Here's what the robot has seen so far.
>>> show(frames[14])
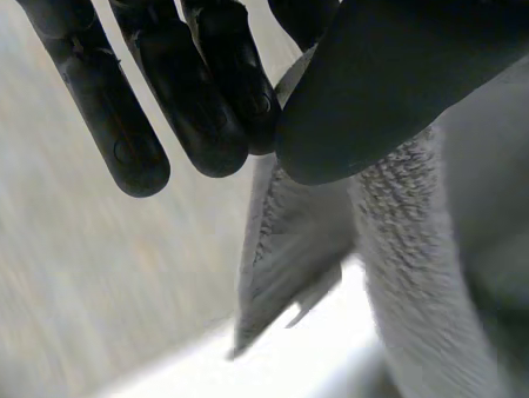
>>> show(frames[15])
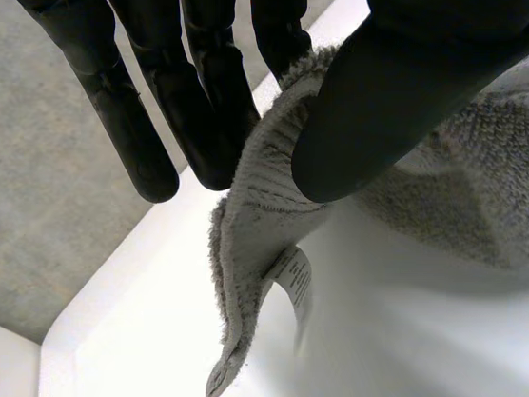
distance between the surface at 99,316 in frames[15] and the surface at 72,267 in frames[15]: 14.4 centimeters.
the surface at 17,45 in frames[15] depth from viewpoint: 52.5 centimeters.
